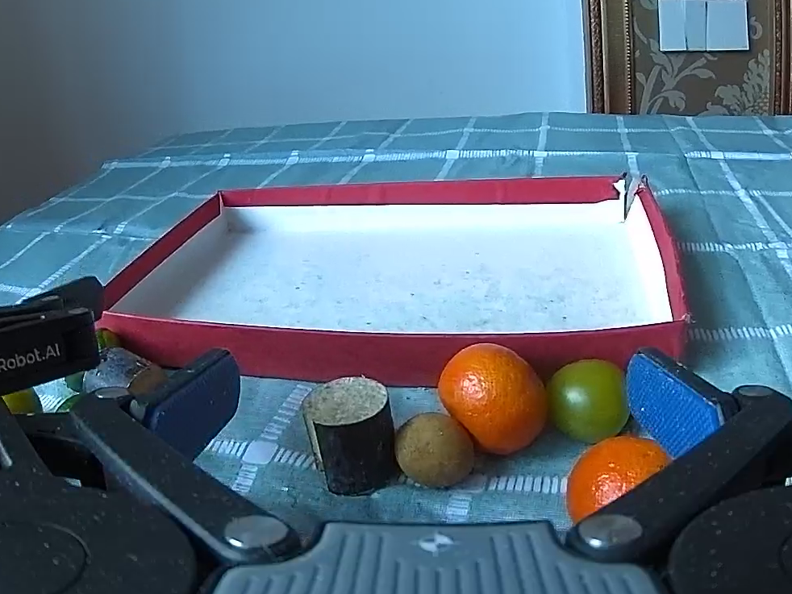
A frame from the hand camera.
Find the dark cylinder at (x=350, y=435) in the image. Is the large orange at (x=493, y=396) to the right or left of it?
(1) left
(2) right
Answer: 2
relative to the green round fruit at (x=588, y=400), is the dark cylinder at (x=350, y=435) left or right in the picture?
(1) left
(2) right
Answer: 1
which way does the green round fruit at (x=588, y=400) need to move to get to the small brown fruit at (x=433, y=449)? left or right?
(1) right
(2) left
Answer: 2
Please say whether the small brown fruit at (x=433, y=449) is narrow enough for gripper fingers that open to 50 millimeters.
(1) Yes
(2) No
Answer: 1
